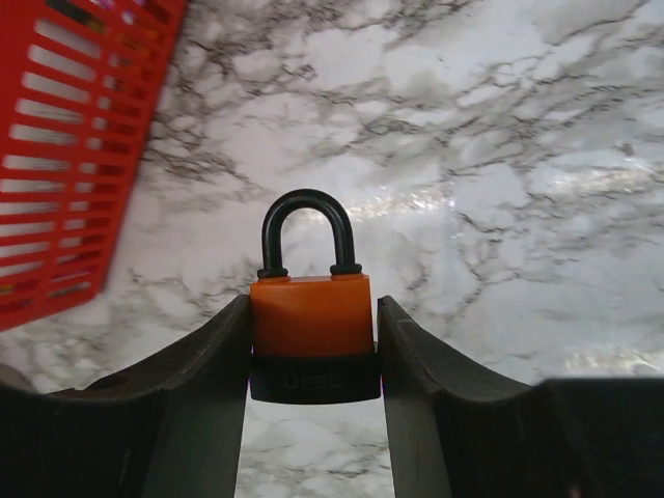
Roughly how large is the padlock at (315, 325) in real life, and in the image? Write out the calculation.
True size ≈ 7.1 cm
Edges: (315, 190), (315, 404)
Size in the image = 404 - 190 = 214 px
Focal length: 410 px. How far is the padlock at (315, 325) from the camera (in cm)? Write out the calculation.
Depth = focal length × true size / size in the image = 410 × 7.1 / 214 = 13.6 cm
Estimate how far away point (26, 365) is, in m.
0.405
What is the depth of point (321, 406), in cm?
29.4
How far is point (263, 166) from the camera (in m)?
0.299
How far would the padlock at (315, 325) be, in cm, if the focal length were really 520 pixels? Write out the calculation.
Depth = focal length × true size / size in the image = 520 × 7.1 / 214 = 17.3 cm
